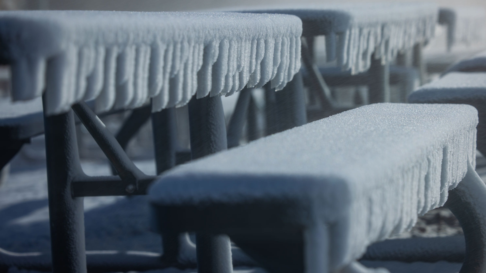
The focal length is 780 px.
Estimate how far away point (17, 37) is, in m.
1.061
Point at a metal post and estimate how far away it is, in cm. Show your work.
Location: (62, 195)
Endpoints: (45, 97), (70, 272)
Apparent size = sqrt((70 - 45)**2 + (272 - 97)**2) = 177 px
Real size ~ 38.4 cm
Depth = focal length * real size / apparent size = 780 * 38.4 / 177 = 169.2 cm
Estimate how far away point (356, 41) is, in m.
1.906
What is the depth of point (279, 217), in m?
0.963
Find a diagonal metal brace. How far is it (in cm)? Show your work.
Location: (110, 147)
Endpoints: (78, 102), (138, 189)
Apparent size = sqrt((138 - 78)**2 + (189 - 102)**2) = 106 px
Real size ~ 23.3 cm
Depth = focal length * real size / apparent size = 780 * 23.3 / 106 = 171.5 cm
